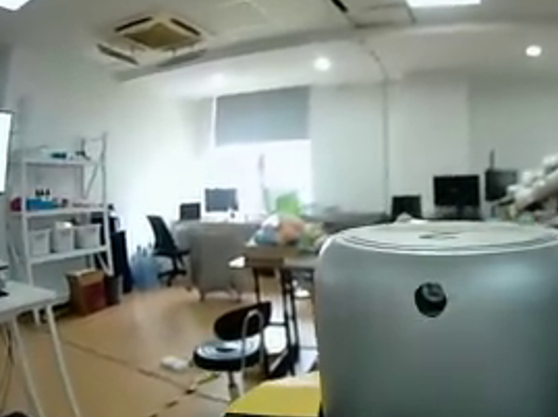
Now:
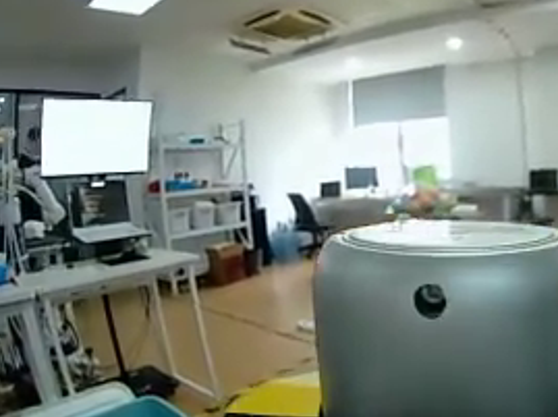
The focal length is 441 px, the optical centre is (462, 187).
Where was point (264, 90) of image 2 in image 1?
[128, 103]
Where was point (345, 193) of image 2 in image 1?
[204, 217]
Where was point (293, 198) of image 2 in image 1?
[153, 220]
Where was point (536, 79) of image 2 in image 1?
[402, 104]
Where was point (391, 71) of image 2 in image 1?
[256, 89]
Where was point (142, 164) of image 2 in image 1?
out of view
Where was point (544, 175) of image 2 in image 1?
[408, 201]
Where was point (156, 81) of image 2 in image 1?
[23, 87]
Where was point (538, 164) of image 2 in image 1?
[401, 190]
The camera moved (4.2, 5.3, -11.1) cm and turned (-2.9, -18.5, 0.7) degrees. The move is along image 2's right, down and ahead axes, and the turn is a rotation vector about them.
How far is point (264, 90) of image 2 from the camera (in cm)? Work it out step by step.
Same point in image 1: (128, 103)
Lens distortion: too large to triangulate
Estimated depth ≈ 510.1 cm
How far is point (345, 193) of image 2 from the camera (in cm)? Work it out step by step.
Same point in image 1: (204, 217)
Lens distortion: too large to triangulate
Estimated depth ≈ 576.2 cm
